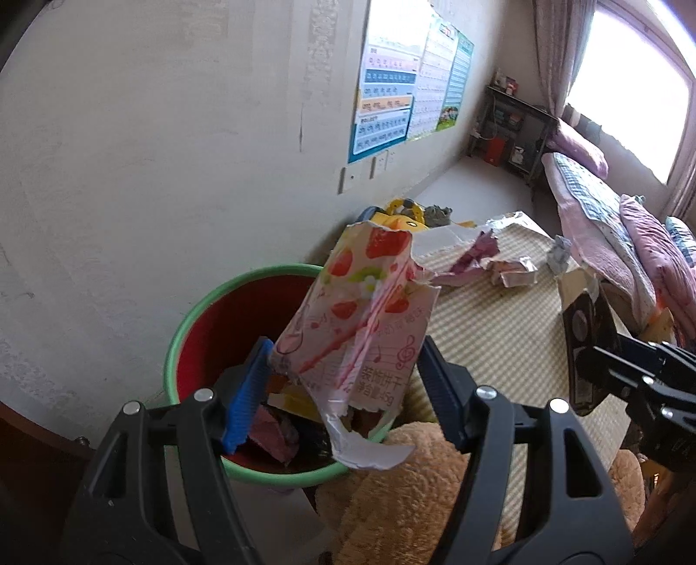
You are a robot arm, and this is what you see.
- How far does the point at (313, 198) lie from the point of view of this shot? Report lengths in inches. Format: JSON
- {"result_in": 27.2}
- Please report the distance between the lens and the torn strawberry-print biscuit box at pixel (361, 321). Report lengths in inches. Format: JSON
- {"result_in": 3.7}
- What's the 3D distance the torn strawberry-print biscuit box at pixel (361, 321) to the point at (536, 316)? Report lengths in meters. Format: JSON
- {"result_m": 0.397}
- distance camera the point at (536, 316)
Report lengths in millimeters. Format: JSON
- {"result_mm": 348}
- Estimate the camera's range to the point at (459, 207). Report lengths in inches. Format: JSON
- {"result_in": 57.3}
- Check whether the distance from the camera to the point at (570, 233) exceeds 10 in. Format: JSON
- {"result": true}
